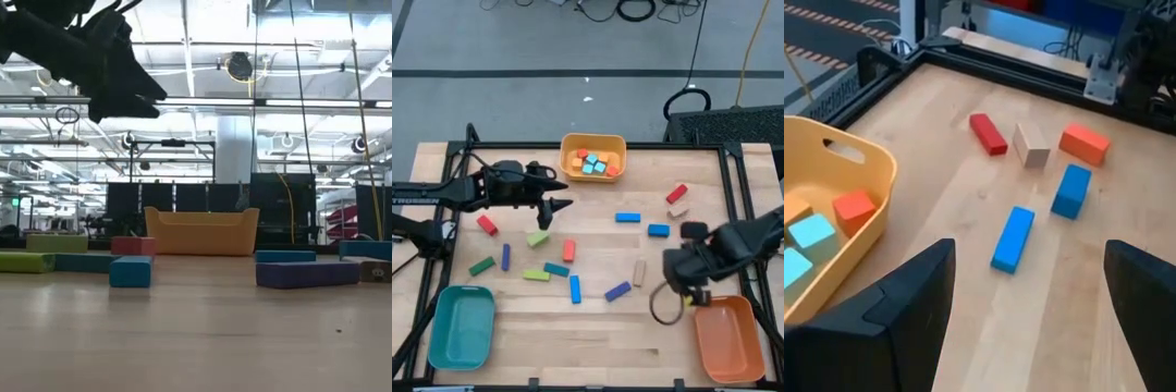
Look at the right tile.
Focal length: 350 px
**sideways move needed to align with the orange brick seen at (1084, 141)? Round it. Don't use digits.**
Ten centimetres right.

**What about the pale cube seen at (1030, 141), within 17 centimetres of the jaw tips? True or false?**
False.

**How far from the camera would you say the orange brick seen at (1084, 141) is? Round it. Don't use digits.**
Forty-seven centimetres.

